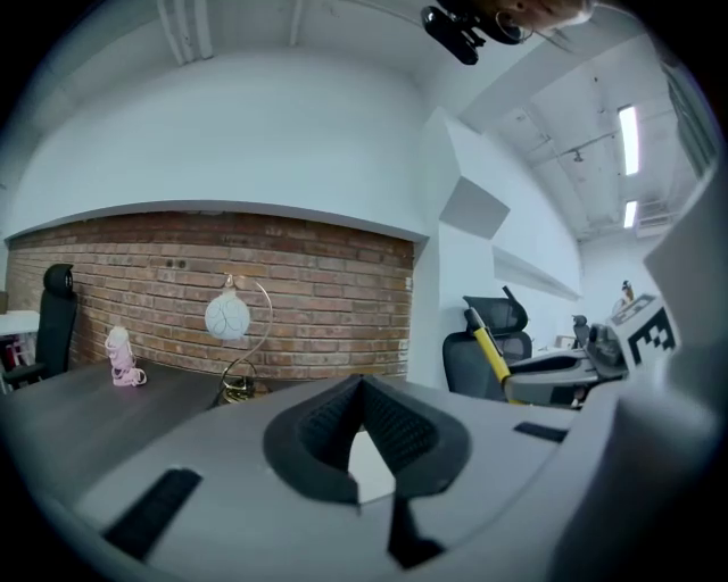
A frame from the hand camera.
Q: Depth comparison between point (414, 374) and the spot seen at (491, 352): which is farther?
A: Point (414, 374).
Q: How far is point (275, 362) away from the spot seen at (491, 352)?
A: Approx. 71.2 centimetres.
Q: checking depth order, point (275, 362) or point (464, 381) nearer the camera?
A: Point (464, 381).
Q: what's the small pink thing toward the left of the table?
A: It looks like a small pink figurine shaped like a high-heeled boot.
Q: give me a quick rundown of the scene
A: Fisheye view over a dark table in an office-like room, with gripper jaws in the foreground. There's a brick wall section under a white wall at the back, and a few items on the table. Black office chairs are visible on both sides, and ceiling lights are on at the right.
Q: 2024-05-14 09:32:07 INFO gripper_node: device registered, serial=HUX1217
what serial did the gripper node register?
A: HUX1217
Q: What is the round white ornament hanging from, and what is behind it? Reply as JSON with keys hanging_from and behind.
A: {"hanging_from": "curved gold-coloured wire stand", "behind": "brick wall"}
